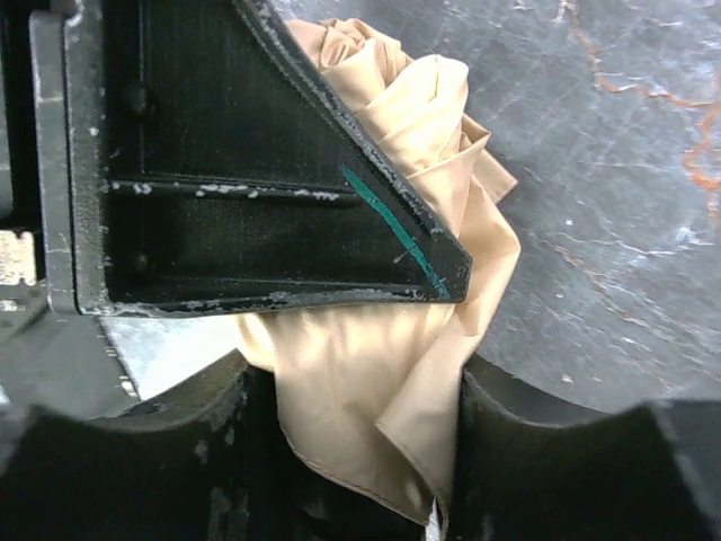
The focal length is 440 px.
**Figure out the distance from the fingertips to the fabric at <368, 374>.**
about 4.4 cm

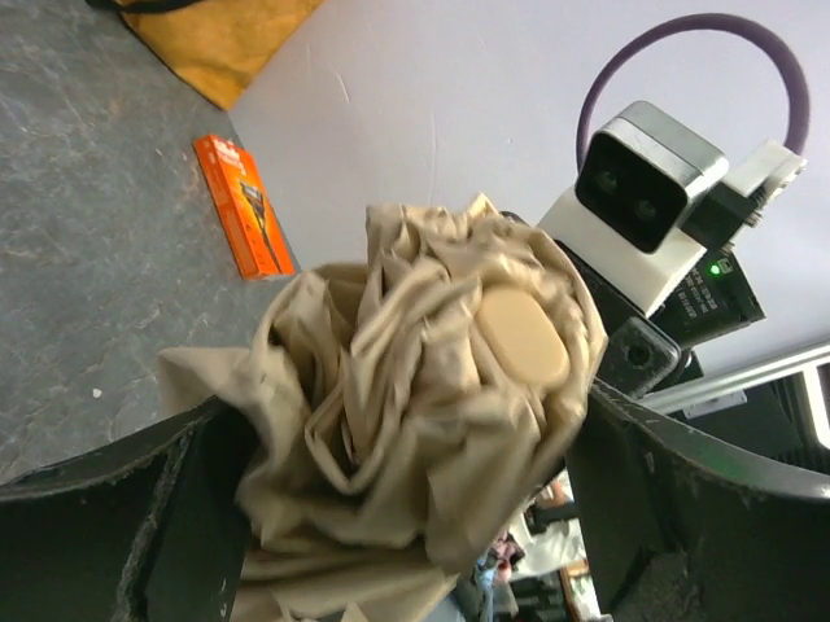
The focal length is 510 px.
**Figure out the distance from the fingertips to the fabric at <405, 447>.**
about 5.0 cm

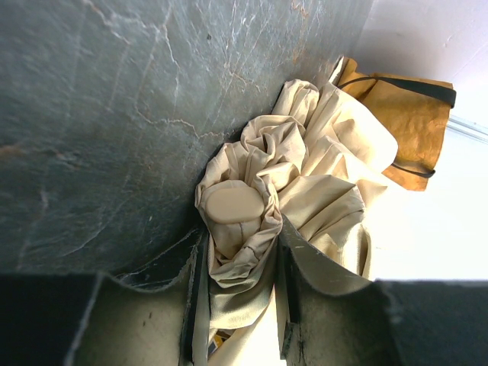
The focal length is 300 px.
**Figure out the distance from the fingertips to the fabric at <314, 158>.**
about 5.2 cm

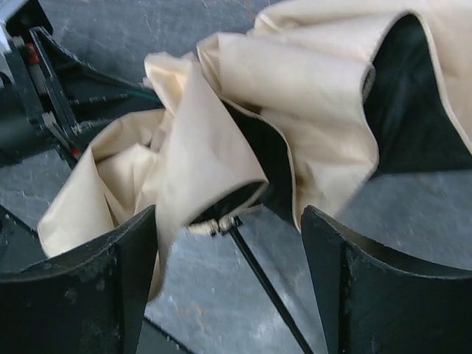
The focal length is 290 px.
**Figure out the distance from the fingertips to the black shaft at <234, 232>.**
about 8.6 cm

